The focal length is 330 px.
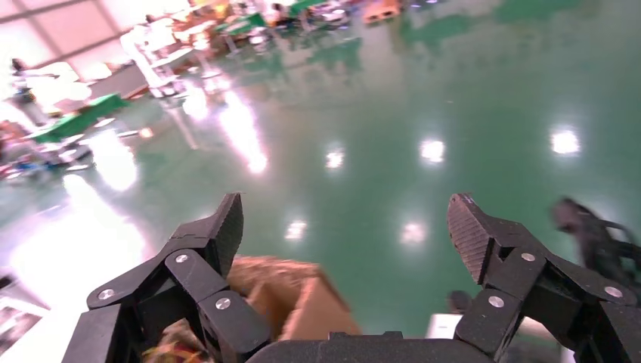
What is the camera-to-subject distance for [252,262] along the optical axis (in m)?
0.444

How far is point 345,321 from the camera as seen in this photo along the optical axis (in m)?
0.418

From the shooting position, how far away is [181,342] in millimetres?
392

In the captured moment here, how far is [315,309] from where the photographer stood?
0.371 metres

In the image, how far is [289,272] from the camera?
0.408 metres
